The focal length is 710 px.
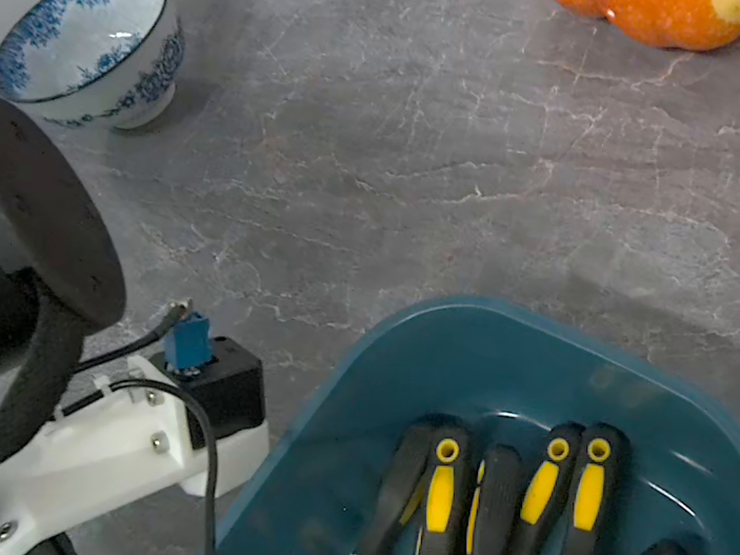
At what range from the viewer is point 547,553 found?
0.260m

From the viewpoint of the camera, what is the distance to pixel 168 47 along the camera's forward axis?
19.31 inches

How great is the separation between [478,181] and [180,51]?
0.228 m

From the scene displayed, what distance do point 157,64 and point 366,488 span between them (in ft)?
0.990

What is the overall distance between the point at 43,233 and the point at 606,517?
0.188 m

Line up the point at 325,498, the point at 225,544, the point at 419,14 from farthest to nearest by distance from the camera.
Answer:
1. the point at 419,14
2. the point at 325,498
3. the point at 225,544

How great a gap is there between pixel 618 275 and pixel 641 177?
5.5 centimetres

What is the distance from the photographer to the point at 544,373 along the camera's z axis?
0.873ft

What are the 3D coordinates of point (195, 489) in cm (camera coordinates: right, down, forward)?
(-6.0, 7.3, 27.9)

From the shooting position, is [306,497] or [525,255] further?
[525,255]

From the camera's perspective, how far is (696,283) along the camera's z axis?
292 millimetres

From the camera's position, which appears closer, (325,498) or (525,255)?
(325,498)

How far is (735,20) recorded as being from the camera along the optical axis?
309mm

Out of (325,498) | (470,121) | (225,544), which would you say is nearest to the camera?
(225,544)

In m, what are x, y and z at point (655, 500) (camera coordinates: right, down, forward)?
(0.109, 0.080, 0.249)

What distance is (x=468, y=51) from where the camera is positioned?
1.449 ft

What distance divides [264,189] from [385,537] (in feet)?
0.747

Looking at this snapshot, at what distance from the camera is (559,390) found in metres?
0.268

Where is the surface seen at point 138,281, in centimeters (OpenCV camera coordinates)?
(-12.2, 0.4, 44.6)

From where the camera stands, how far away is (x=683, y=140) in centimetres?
33.6

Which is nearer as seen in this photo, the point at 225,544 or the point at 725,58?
the point at 225,544

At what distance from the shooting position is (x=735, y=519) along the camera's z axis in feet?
0.692

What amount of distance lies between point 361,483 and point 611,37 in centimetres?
27.4
